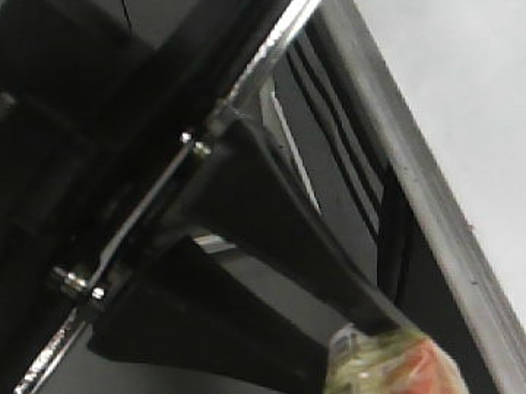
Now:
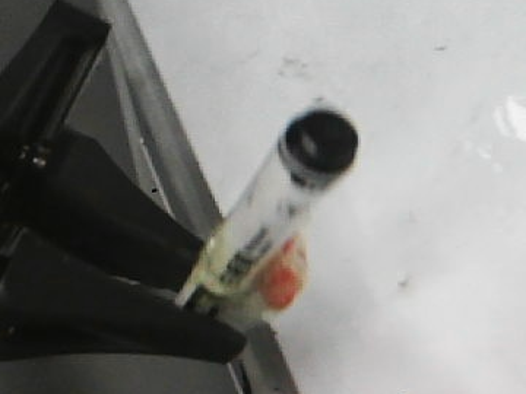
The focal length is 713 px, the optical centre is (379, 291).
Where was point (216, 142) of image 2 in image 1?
[408, 36]
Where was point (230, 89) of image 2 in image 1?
out of view
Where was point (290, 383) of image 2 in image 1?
[488, 271]
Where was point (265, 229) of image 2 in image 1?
moved
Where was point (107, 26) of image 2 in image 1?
moved
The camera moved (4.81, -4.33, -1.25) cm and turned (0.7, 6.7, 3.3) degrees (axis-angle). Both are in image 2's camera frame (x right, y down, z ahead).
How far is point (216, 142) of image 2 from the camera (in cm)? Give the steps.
In image 1: (408, 36)
Lens distortion: small
Without the rotation = (408, 36) rotated by (-0.7, -6.7, -3.3) degrees = (310, 46)
Parallax in y = 46 - 142 = -96 px
Pixels from centre = 46 - 291 = -245 px
Depth = (focal length * move down - pixels from centre * move ahead) / parallax = (713 * (-4.33) - (-245) * (-1.25)) / (-96) = (-3087.29 - 306.25) / (-96) = -3393.54 / (-96) = 35.3 cm
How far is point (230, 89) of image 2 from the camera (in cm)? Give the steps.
In image 1: out of view, so can't triangulate
Depth ≈ 36.1 cm
